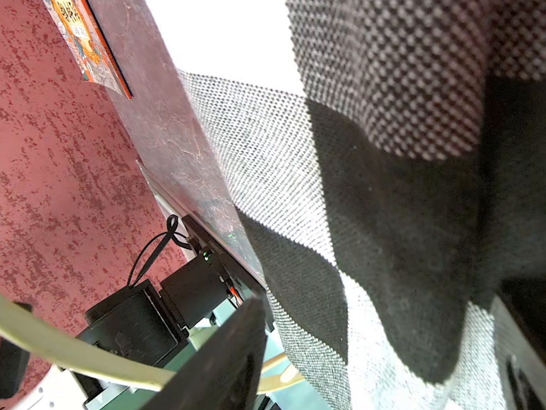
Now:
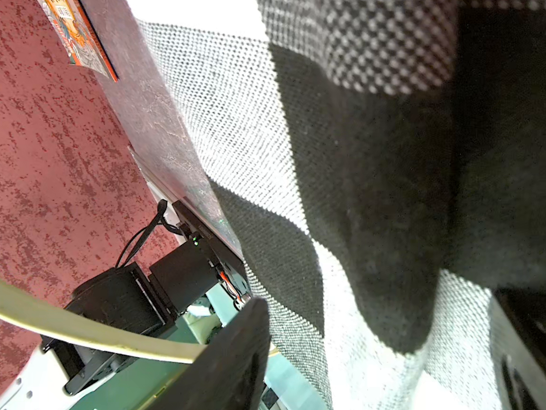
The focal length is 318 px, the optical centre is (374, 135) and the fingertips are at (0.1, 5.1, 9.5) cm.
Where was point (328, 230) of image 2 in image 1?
[357, 264]
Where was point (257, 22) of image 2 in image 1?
[295, 80]
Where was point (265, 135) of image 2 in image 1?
[296, 175]
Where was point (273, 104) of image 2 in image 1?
[306, 149]
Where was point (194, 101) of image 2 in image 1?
[229, 142]
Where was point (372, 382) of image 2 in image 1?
out of view
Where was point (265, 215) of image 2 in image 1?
[292, 246]
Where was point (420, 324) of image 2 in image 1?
[449, 356]
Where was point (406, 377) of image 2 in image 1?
[435, 405]
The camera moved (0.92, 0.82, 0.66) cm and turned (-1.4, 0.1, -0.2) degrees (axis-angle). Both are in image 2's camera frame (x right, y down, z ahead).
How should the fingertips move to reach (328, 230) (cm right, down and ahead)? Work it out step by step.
Same point in image 1: (357, 264)
Lens distortion: small
Corrected for the turn = (357, 264) rotated by (1.4, -0.1, 0.2) degrees = (356, 255)
Parallax in x = 356 - 328 = 28 px
Pixels from centre = 356 - 374 = -18 px
Depth = (focal length * move right - pixels from centre * move ahead) / parallax = (318 * 0.92 - (-18) * 0.66) / 28 = (292.56 - (-11.88)) / 28 = 304.44 / 28 = 10.9 cm
Right of the camera ≈ -1.6 cm
Down from the camera ≈ 3.1 cm
Offset = (right, down, depth) - fingertips = (-1.6, 3.1, 10.9) - (0.1, 5.1, 9.5) = (-1.7, -2.0, 1.4) cm
Between the fingers? no
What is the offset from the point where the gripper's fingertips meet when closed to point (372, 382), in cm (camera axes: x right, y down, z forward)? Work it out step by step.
Same point in image 1: out of view, so can't triangulate
Depth ≈ 10.6 cm
Right of the camera ≈ -0.1 cm
Down from the camera ≈ 7.7 cm
Offset = (right, down, depth) - fingertips = (-0.1, 7.7, 10.6) - (0.1, 5.1, 9.5) = (-0.2, 2.6, 1.1) cm
Between the fingers? no
